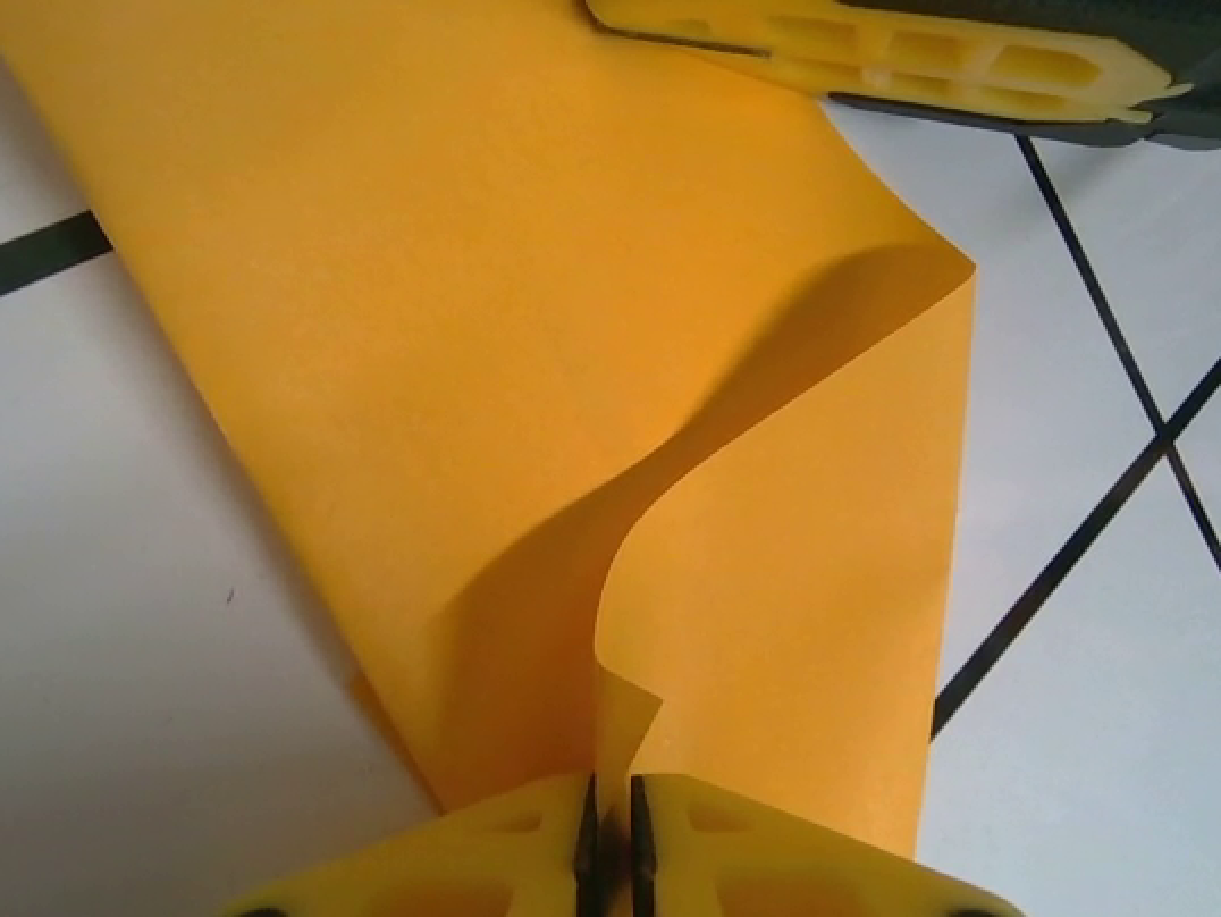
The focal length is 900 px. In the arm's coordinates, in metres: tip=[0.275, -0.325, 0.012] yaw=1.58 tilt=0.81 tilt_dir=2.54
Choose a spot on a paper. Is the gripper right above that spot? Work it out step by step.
Paper: pixel (575, 355)
Where the gripper would land: (617, 813)
Gap right in the image: about -0.005 m
Gap up in the image: about 0.050 m
Image right, in the arm's axes = (cos(yaw), sin(yaw)) = (cos(1.58), sin(1.58)) = (-0.009, 1.000)
Image up, in the arm's axes = (-sin(yaw), cos(yaw)) = (-1.000, -0.009)
Move = gap right * image right + gap up * image up = -0.005 * (-0.009, 1.000) + 0.050 * (-1.000, -0.009) = (-0.050, -0.005) m
Target = tip + move = (0.275, -0.325) + (-0.050, -0.005) = (0.225, -0.330) m
Length of the move = sqrt((-0.050)^2 + (-0.005)^2) = 0.050 m
Lined up (within 0.02 m)? 0.050 >= 0.02, so no
